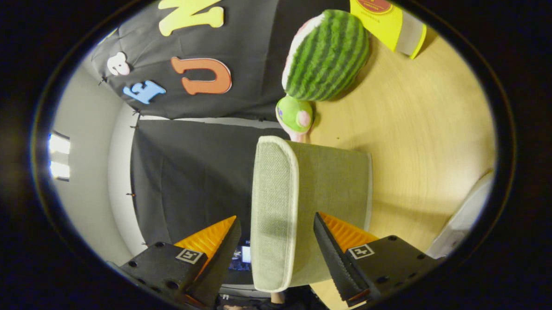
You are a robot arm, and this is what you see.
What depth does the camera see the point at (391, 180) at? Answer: 15.8 centimetres
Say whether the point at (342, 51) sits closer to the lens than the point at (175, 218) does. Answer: Yes
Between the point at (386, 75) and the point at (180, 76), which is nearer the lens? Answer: The point at (386, 75)
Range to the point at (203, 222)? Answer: 88.6 centimetres
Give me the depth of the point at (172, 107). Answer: 71.3 centimetres
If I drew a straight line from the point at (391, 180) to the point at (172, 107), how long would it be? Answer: 104.2 centimetres
